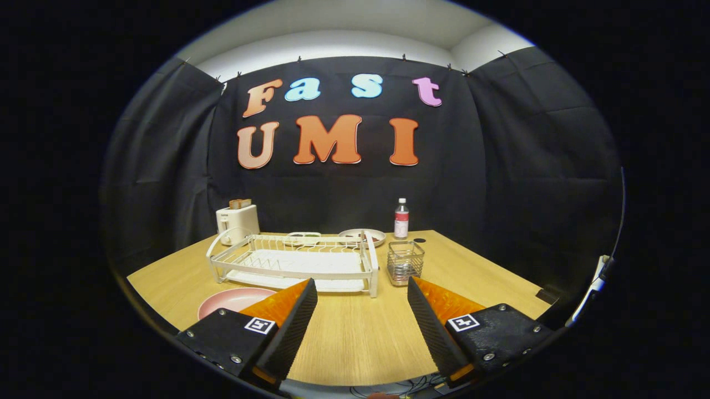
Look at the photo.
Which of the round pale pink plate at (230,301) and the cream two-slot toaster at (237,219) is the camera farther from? The cream two-slot toaster.
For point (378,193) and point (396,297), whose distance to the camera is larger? Point (378,193).
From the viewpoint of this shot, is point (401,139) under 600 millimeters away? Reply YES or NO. NO.
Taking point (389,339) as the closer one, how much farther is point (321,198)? 684 millimeters.
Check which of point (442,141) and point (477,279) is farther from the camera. Point (442,141).
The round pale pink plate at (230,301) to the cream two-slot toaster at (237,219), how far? 404 millimeters.
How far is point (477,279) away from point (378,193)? 658 millimeters.
